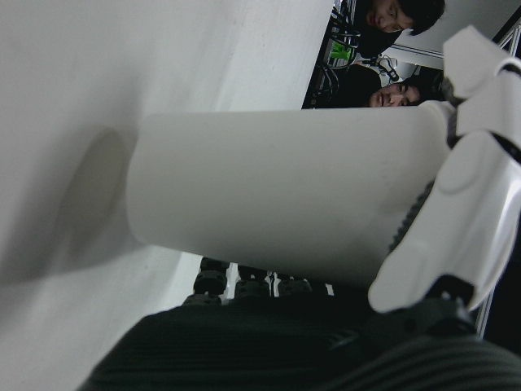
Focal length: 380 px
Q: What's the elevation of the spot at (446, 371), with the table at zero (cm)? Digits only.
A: 11.7
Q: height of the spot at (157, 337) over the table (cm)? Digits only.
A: 6.3
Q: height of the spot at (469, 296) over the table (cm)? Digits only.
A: 12.3
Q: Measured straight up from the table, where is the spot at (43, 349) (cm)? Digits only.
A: 0.0
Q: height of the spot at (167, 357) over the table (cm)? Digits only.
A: 6.8
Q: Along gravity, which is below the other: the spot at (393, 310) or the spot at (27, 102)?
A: spot at (27, 102)
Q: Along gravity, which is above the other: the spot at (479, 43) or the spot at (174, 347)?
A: spot at (479, 43)
